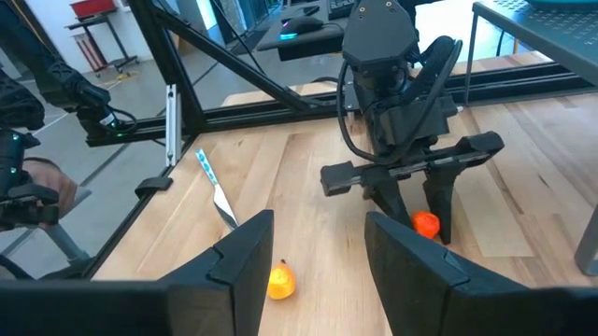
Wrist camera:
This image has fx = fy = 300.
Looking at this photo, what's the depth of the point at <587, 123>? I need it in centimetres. 39.4 centimetres
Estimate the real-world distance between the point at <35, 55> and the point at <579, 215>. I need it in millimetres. 831 millimetres
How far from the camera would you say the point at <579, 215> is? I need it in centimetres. 29.0 centimetres
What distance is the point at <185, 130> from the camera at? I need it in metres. 0.604 metres
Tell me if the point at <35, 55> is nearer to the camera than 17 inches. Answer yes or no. no
